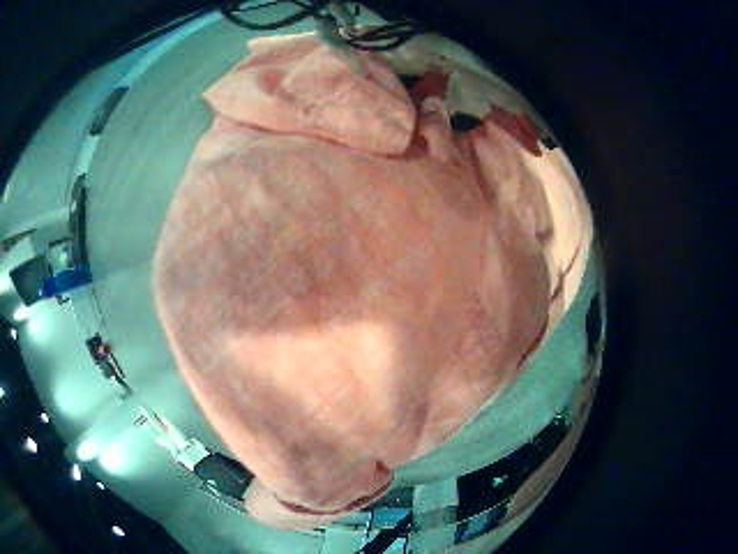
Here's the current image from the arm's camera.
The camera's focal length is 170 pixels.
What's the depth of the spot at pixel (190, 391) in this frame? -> I'd say 20.7 centimetres.
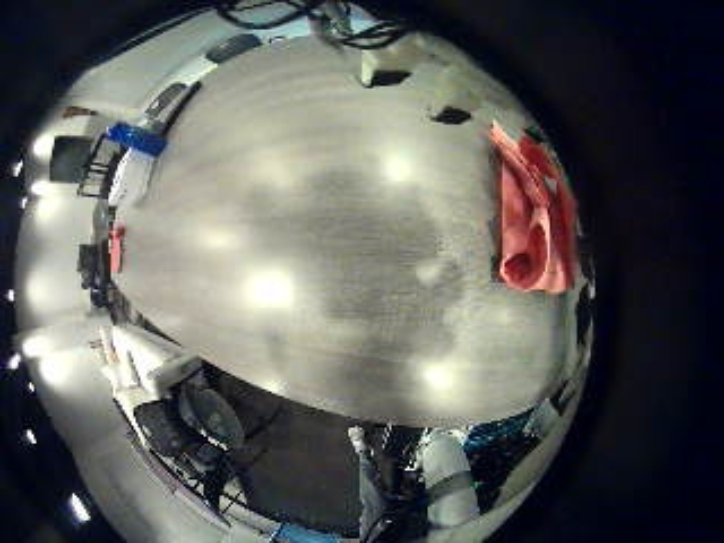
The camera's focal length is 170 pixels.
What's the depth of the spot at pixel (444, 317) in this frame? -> I'd say 15.6 centimetres.
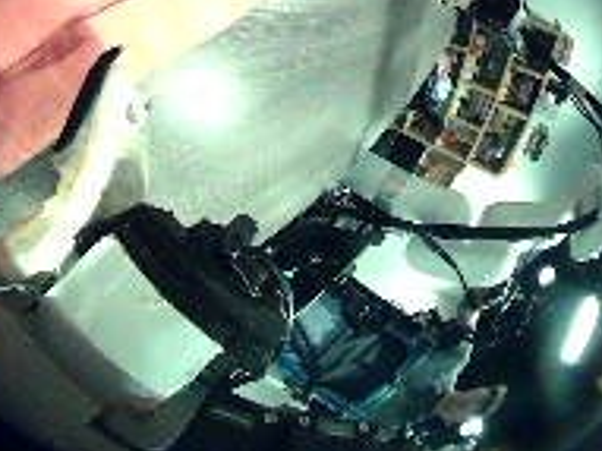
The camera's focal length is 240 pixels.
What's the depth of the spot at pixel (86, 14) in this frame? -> I'd say 3.7 centimetres.
